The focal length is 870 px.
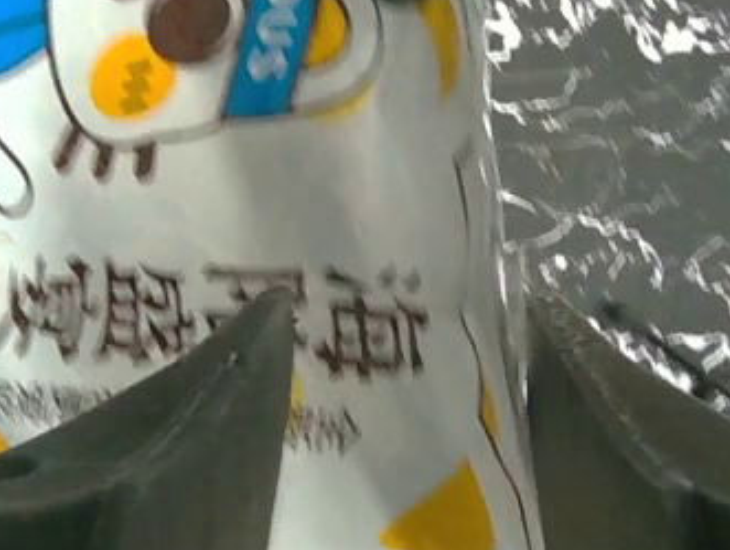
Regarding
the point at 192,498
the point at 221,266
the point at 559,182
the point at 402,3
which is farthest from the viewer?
the point at 559,182

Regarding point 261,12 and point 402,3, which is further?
point 261,12

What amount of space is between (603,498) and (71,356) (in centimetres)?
15.1

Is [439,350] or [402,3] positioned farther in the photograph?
[439,350]

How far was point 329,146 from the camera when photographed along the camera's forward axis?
191 mm

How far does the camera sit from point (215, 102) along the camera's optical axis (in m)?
0.202

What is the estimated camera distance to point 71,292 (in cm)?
21.2

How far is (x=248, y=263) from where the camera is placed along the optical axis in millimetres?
195

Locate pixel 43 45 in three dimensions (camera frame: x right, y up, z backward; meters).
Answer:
(-0.081, 0.058, -0.218)

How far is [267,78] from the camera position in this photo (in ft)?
0.647

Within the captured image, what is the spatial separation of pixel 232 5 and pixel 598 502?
0.152 m

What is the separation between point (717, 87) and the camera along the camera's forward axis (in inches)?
21.63

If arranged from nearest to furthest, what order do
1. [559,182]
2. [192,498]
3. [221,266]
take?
[192,498], [221,266], [559,182]

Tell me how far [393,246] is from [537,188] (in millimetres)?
323

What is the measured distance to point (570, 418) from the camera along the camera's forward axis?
10.9 centimetres

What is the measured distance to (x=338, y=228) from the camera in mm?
188

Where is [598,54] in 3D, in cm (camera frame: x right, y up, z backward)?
(13.9, 13.1, -49.9)

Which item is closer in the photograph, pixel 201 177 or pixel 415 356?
pixel 415 356

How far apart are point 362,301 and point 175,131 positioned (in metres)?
0.062

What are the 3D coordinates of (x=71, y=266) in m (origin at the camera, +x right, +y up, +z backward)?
(-0.070, 0.003, -0.213)

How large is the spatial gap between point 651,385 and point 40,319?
0.519 feet

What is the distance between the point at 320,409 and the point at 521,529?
0.159 feet

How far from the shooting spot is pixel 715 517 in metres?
0.057
